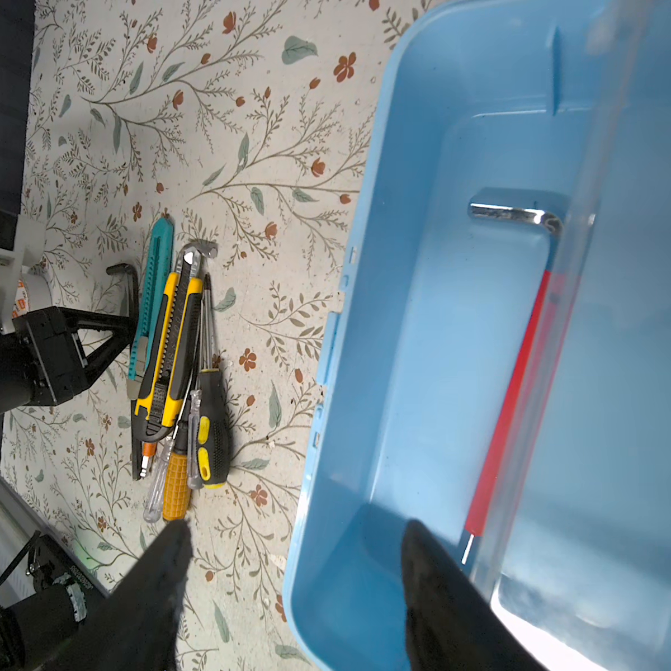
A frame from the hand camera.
1. Distance from the jaw tips to the orange-handled screwdriver at (175, 482) along the approach axis? Answer in a sentence.
The orange-handled screwdriver at (175, 482) lies ahead of the gripper tips, along the gripper axis, by 6.4in.
2. Distance the end effector must still advance to draw even with the yellow-and-black screwdriver at (213, 429)? Answer in a sentence.
In the gripper's forward direction, the gap from the tips to the yellow-and-black screwdriver at (213, 429) measures 6.4in.
3. If I wanted my jaws lined up with the yellow-and-black utility knife at (170, 348), how far would I slide sideways? Answer in a sentence.
Taken left-right from the claw, the yellow-and-black utility knife at (170, 348) is located 4.1in left.
4. Lateral offset direction of the yellow-and-black screwdriver at (213, 429) relative to the TCP: left or right? Answer in a sentence.
With the gripper as reference, the yellow-and-black screwdriver at (213, 429) sits to the left.
5. how far forward along the gripper's pointing direction is the yellow-and-black utility knife at (170, 348) relative to the finger tips
Answer in a sentence.
Along the tool axis, the yellow-and-black utility knife at (170, 348) sits beyond the tool tip by 8.7in.
6. How far would the fingers have to move in a straight line to touch the red-handled hex key at (509, 407)? Answer in a sentence.
Measured at the fingertips, my distance to the red-handled hex key at (509, 407) is 5.5in.
